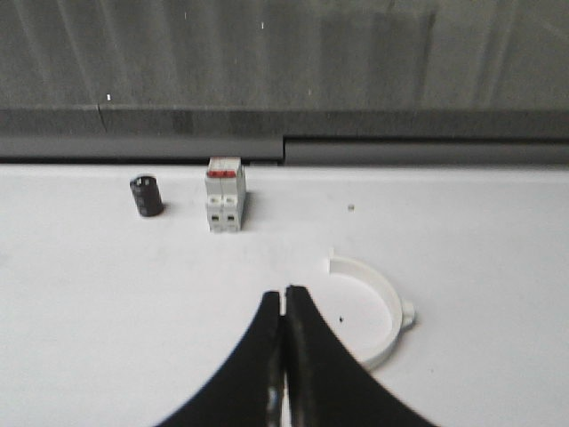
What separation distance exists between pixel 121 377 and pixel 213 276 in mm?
127

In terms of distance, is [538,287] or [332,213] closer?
[538,287]

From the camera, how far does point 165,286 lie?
44.3cm

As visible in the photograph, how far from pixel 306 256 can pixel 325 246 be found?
0.027 meters

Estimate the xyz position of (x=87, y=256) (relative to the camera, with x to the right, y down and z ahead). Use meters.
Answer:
(-0.210, 0.058, 0.478)

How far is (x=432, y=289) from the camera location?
434 millimetres

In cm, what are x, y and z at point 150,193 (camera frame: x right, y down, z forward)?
(-15.1, -1.1, 50.7)

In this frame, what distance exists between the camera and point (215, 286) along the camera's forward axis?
44.2cm

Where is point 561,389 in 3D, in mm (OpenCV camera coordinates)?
(224, 149, 353)

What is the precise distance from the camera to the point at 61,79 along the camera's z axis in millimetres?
613

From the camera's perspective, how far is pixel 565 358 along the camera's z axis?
37.4 cm

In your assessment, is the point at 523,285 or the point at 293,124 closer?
the point at 523,285

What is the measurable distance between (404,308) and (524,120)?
0.966ft

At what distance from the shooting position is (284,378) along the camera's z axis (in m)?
0.090

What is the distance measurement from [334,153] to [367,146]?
0.147ft

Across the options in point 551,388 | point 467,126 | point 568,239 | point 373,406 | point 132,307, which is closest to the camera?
point 373,406

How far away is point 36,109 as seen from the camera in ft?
1.820

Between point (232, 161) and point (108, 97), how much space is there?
0.204 metres

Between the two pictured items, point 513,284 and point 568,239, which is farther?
point 568,239

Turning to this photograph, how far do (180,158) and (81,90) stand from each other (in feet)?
0.509

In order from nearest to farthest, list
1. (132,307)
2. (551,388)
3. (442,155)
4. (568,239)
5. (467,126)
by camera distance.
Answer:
(551,388) → (132,307) → (568,239) → (467,126) → (442,155)

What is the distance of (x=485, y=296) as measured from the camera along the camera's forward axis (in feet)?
1.399

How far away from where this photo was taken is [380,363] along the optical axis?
37.4 centimetres
